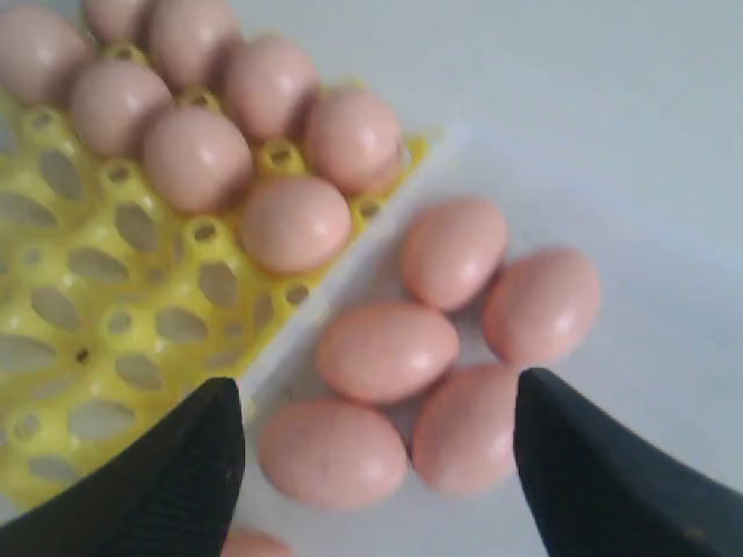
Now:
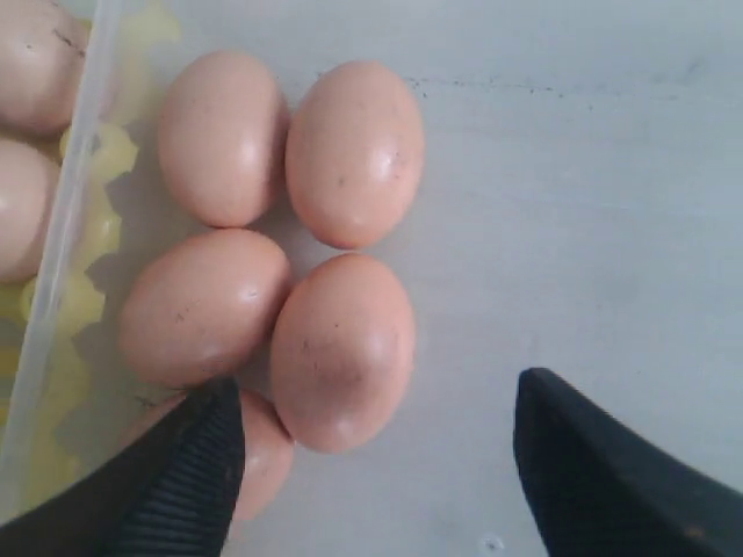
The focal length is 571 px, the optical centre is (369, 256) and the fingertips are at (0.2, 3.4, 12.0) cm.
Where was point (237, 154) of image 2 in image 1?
[466, 265]
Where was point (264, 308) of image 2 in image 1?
[430, 374]
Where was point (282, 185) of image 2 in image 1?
[483, 299]
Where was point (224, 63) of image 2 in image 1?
[481, 206]
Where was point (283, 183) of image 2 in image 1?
[485, 300]
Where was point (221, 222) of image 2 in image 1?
[430, 301]
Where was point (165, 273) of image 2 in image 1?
[374, 316]
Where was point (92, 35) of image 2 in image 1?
[425, 158]
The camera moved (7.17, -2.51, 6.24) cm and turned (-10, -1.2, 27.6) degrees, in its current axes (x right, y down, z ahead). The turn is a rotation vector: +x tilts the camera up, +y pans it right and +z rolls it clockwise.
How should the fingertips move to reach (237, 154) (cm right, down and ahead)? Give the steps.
In image 1: (466, 265)
Lens distortion: small
Without the rotation = (466, 265) rotated by (10, 1.2, -27.6) degrees = (449, 118)
Disparity in x = 449 − 237 = 212 px
Pixels from centre = 449 − 369 = 80 px
Depth = (focal length × move right − pixels from centre × move ahead) / disparity = (571 × 7.17 − 80 × 6.24) / 212 = (4094.07 − 499.2) / 212 = 3594.87 / 212 = 17.0 cm
Right of the camera = (x − centre x) × depth / focal length = (237 − 369) × 17.0 / 571 = -3.9 cm
Down from the camera = (y − centre y) × depth / focal length = (154 − 256) × 17.0 / 571 = -3.0 cm
From the fingertips = (right, down, depth) − fingertips = (-3.9, -3.0, 17.0) − (0.2, 3.4, 12.0) = (-4.1, -6.4, 5.0) cm
Between the fingers? no
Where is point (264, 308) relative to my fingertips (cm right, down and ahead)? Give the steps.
In image 1: (430, 374)
Lens distortion: small
Without the rotation = (430, 374) rotated by (10, 1.2, -27.6) degrees = (464, 233)
Disparity in x = 464 − 264 = 200 px
Pixels from centre = 464 − 369 = 95 px
Depth = (focal length × move right − pixels from centre × move ahead) / disparity = (571 × 7.17 − 95 × 6.24) / 200 = (4094.07 − 592.8) / 200 = 3501.27 / 200 = 17.5 cm
Right of the camera = (x − centre x) × depth / focal length = (264 − 369) × 17.5 / 571 = -3.2 cm
Down from the camera = (y − centre y) × depth / focal length = (308 − 256) × 17.5 / 571 = 1.6 cm
From the fingertips = (right, down, depth) − fingertips = (-3.2, 1.6, 17.5) − (0.2, 3.4, 12.0) = (-3.4, -1.8, 5.5) cm
Between the fingers? no
